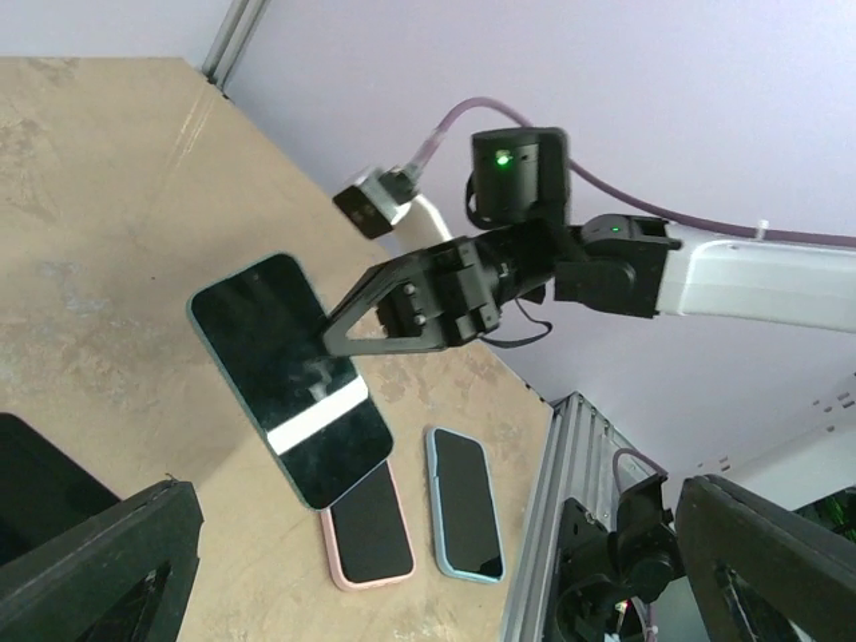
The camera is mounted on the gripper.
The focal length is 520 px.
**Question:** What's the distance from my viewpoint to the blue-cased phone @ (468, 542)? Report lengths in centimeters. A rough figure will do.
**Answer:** 48 centimeters

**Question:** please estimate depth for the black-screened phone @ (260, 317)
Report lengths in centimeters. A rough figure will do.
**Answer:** 30 centimeters

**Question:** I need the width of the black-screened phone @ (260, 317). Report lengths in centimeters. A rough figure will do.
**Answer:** 6 centimeters

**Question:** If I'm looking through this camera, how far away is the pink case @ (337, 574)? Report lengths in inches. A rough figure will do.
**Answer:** 15 inches

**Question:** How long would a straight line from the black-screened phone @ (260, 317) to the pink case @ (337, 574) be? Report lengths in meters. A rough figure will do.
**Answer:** 0.21 meters

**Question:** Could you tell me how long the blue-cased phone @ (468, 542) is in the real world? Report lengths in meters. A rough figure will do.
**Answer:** 0.15 meters

